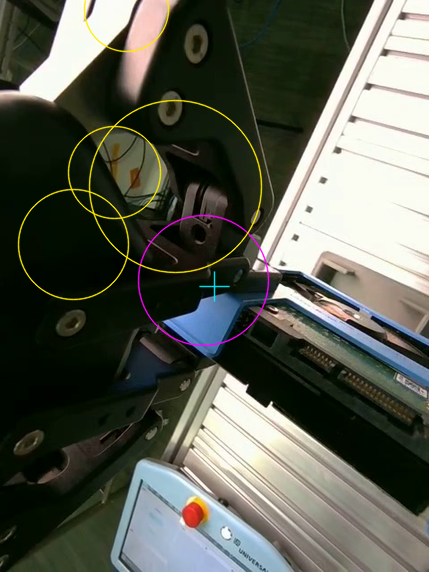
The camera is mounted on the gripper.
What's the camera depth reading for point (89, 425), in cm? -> Approximately 8.5 cm
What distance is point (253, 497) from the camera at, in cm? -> Approximately 49.5 cm
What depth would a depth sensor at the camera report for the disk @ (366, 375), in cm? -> Approximately 11.4 cm
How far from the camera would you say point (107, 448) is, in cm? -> Approximately 10.9 cm
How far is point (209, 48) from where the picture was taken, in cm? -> Approximately 6.9 cm
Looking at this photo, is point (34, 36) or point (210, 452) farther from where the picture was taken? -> Point (34, 36)
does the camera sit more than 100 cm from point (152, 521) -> No
